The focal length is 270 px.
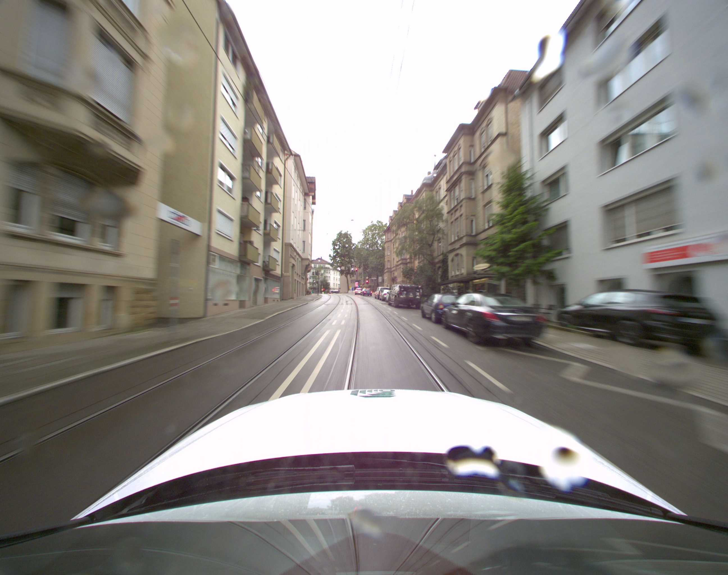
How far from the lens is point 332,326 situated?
35.1ft

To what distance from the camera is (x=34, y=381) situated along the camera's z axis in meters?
4.58

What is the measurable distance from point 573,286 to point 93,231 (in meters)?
19.2

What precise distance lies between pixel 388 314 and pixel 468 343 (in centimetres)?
778

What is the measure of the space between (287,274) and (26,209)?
24521 mm

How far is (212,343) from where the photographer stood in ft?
26.4

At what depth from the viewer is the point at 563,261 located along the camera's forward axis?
1408 centimetres

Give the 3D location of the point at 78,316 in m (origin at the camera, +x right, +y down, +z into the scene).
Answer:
(-8.46, 0.89, 7.92)

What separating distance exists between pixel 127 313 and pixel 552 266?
62.9ft

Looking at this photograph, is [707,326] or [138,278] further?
[138,278]

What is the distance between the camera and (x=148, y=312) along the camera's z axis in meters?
10.1

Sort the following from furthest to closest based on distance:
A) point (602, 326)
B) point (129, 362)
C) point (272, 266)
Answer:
1. point (272, 266)
2. point (602, 326)
3. point (129, 362)

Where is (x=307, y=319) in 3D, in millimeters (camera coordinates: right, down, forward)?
(-2989, 1611, 13199)

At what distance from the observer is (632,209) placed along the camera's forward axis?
35.4ft

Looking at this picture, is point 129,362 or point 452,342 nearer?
point 129,362

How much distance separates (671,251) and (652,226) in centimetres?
155

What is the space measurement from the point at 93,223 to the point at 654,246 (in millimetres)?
18402

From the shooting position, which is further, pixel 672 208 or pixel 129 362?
pixel 672 208

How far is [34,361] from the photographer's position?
5706 millimetres

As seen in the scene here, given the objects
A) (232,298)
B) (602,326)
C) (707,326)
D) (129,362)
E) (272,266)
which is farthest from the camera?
(272,266)

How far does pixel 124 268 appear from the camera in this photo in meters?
9.17

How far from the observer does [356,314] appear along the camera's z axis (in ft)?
49.3

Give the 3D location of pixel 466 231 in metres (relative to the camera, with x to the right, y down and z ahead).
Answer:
(8.77, -4.86, 24.45)
